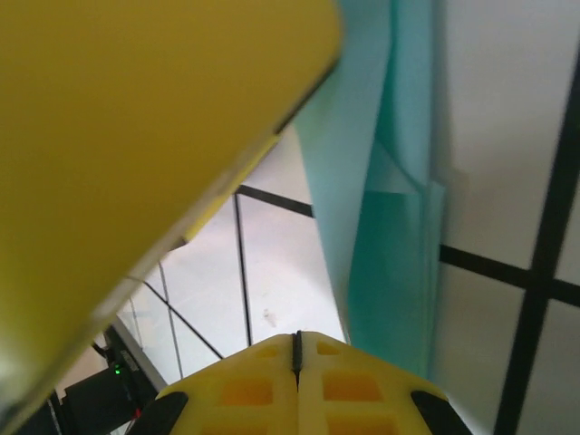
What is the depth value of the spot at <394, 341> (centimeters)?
Approximately 9.2 cm
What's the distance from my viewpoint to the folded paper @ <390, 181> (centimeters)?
Approximately 8.0 cm
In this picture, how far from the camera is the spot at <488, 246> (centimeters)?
Approximately 6.9 cm
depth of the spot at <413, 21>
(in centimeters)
Approximately 6.8 cm
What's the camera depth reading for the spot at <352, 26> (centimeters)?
Approximately 7.5 cm
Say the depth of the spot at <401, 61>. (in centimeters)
Approximately 7.1 cm
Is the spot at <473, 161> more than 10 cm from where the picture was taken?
No
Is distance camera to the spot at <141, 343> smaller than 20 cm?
No
